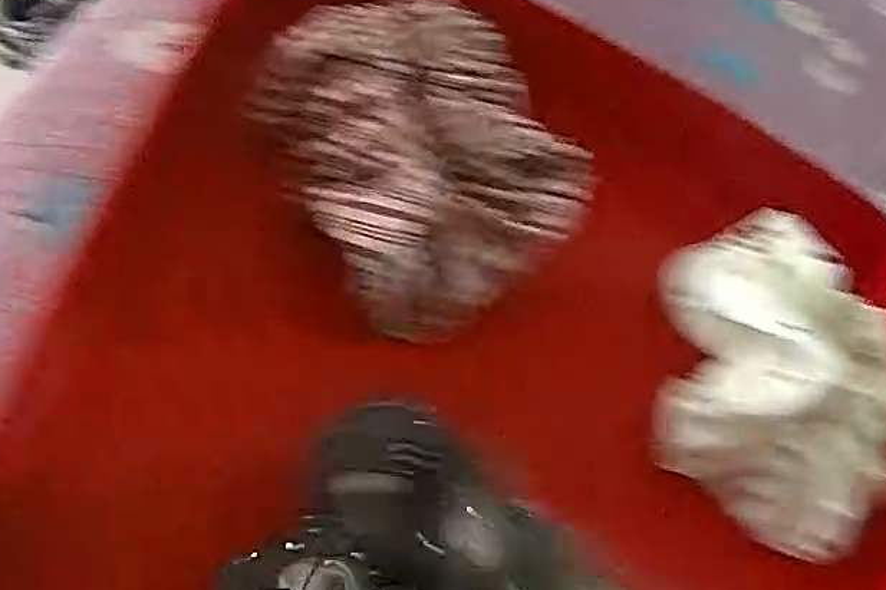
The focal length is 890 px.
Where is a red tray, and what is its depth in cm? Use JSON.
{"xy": [117, 462], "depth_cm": 18.4}
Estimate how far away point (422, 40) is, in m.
0.213
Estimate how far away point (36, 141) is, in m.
0.215
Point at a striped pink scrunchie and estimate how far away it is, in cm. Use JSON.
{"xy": [425, 168], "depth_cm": 19.6}
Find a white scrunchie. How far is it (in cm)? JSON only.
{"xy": [784, 384], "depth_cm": 20.9}
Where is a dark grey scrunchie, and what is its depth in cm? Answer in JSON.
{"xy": [461, 563], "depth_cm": 12.0}
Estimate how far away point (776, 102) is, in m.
0.306
